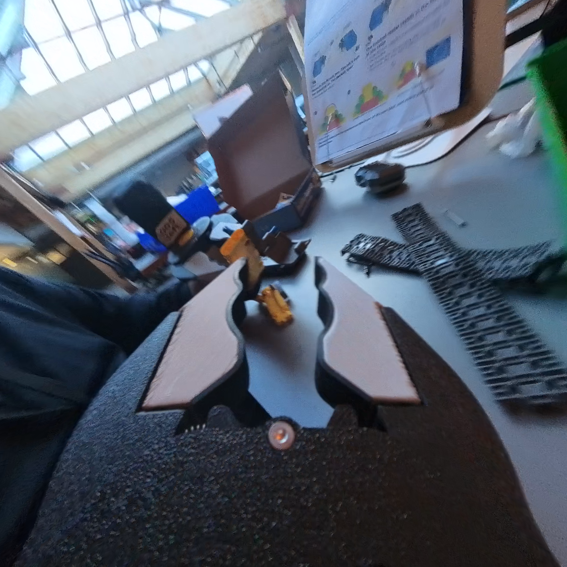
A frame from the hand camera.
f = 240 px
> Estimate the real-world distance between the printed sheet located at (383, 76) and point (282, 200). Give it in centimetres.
approximately 39.2 cm
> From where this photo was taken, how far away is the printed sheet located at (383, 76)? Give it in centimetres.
approximately 40.0 cm
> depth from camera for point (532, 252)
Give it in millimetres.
approximately 179 mm
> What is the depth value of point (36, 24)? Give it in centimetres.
approximately 403.1 cm
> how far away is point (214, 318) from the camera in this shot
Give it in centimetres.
approximately 8.9 cm
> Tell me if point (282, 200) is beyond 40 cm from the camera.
yep
